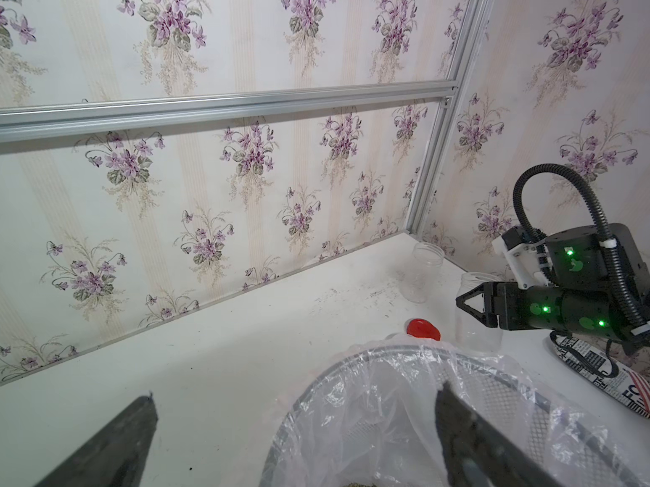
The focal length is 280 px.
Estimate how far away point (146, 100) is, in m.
0.428
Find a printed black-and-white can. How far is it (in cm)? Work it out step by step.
Pixel: (614, 384)
Opposite edges: (603, 392), (622, 363)
Size in the image = √((622 - 603)² + (392 - 363)²) = 35 px
Actual size ≈ 5.7 cm
Depth = focal length × actual size / size in the image = 280 × 5.7 / 35 = 45.6 cm
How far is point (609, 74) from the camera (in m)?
0.513
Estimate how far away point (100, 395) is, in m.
0.466
